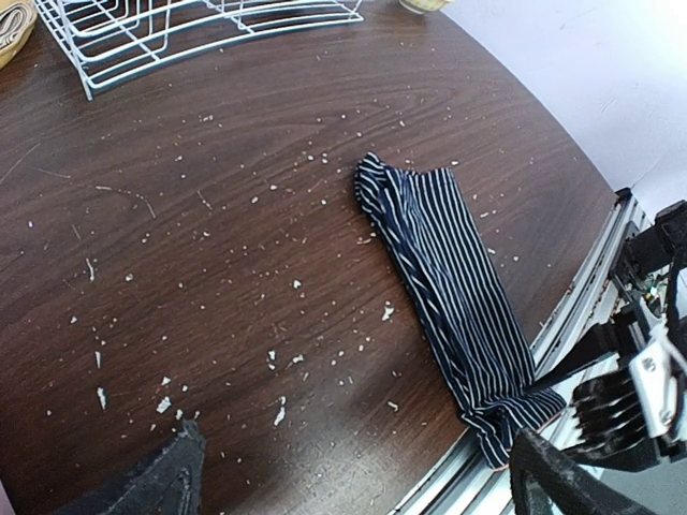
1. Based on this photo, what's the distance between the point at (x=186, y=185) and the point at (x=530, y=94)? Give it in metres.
That's roughly 0.602 m.
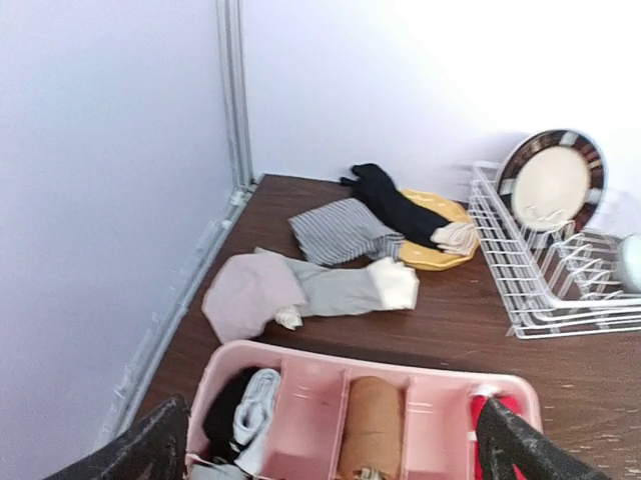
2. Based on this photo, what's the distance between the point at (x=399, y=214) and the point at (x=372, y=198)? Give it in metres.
That's roughly 0.054 m.
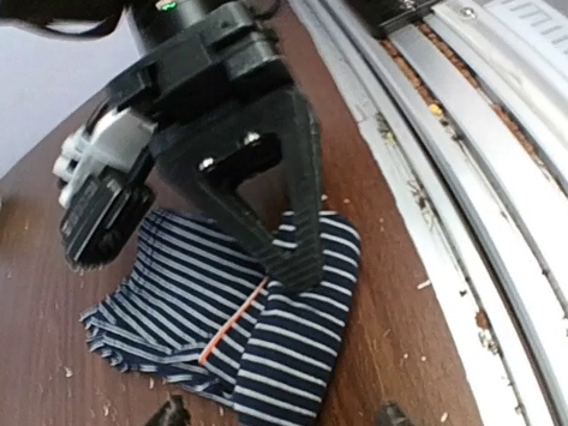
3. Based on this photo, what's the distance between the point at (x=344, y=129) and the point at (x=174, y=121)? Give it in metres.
That's roughly 0.114 m.
